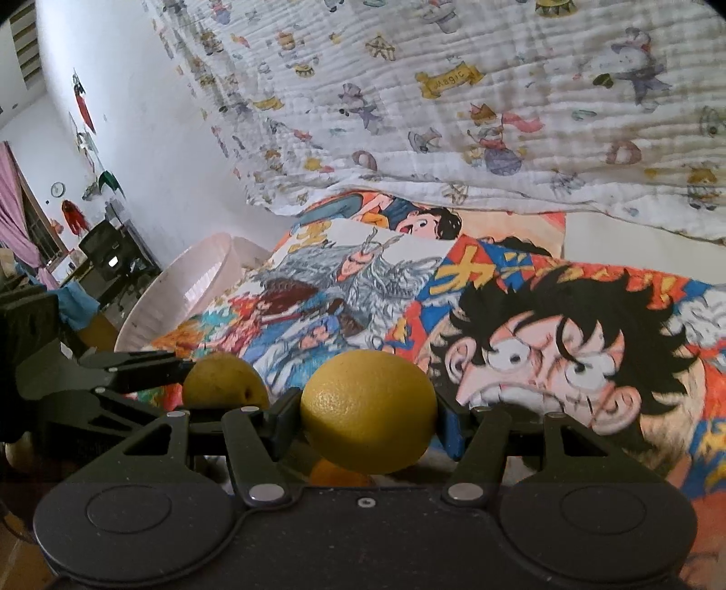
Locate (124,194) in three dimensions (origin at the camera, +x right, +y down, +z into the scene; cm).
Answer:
(-185.5, -89.7, 198.7)

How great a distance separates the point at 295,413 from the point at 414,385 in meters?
0.045

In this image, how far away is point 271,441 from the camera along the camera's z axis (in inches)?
3.62

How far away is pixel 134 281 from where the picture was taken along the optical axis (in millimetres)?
3288

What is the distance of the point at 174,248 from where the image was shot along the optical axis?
1.920 m

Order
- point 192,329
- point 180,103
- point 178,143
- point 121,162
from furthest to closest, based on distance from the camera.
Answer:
1. point 121,162
2. point 178,143
3. point 180,103
4. point 192,329

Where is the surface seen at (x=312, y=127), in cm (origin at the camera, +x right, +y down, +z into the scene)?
(-7.8, -26.6, 43.3)

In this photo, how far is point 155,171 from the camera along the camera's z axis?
3.709 feet

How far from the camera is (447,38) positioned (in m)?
0.235

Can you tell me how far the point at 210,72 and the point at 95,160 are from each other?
270.8 centimetres

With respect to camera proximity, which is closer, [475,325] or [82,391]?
[82,391]

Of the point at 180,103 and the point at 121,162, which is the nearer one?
the point at 180,103

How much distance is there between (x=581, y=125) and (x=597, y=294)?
0.155 meters

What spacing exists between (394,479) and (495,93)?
325 mm

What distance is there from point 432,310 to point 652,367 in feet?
0.573

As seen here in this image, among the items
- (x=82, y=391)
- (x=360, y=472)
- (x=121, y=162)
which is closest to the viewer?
(x=360, y=472)

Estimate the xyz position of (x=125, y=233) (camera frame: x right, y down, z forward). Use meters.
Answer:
(-2.679, -0.872, 2.976)

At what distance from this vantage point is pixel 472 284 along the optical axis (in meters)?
0.273

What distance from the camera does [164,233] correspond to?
5.935 feet

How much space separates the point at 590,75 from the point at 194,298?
1300 mm

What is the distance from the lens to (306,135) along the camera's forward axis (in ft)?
1.486

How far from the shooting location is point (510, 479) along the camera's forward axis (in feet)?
0.459

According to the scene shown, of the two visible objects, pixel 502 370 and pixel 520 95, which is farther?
pixel 520 95
